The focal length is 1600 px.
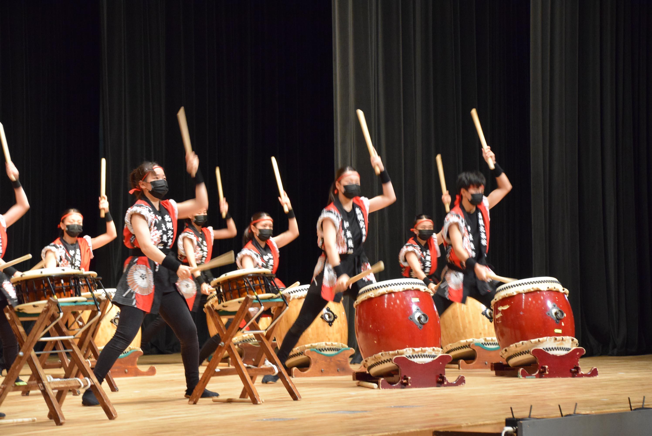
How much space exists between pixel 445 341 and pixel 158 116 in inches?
215

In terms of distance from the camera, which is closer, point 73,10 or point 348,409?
point 348,409

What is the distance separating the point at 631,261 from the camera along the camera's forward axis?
557 inches

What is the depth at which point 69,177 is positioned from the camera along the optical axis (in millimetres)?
15891

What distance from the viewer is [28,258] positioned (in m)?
7.98

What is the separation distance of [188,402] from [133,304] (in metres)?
0.52

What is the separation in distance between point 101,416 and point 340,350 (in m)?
4.55

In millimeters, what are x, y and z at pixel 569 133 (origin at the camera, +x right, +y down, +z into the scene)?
(2055, -708, 13492)

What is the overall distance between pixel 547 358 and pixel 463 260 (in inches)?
39.8

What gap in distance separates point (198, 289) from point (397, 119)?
8.29 feet

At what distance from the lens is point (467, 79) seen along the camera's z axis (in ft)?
50.3

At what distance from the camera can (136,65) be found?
15.1 m

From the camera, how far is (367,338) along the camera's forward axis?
814 cm

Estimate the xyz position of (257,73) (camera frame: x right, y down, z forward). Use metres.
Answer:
(-0.72, -1.53, 16.97)

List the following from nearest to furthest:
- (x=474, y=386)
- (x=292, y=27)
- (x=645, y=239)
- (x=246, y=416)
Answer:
(x=246, y=416)
(x=474, y=386)
(x=645, y=239)
(x=292, y=27)

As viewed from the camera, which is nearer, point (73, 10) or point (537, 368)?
point (537, 368)

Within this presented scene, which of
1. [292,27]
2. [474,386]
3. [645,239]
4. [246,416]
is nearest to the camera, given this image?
[246,416]

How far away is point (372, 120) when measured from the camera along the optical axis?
13352 millimetres

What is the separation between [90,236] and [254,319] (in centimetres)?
924

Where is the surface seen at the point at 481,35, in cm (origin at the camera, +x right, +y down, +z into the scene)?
(151, -178, 1559)

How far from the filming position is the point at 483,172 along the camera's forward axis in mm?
15273

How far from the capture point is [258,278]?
284 inches

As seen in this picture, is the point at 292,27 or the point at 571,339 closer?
the point at 571,339
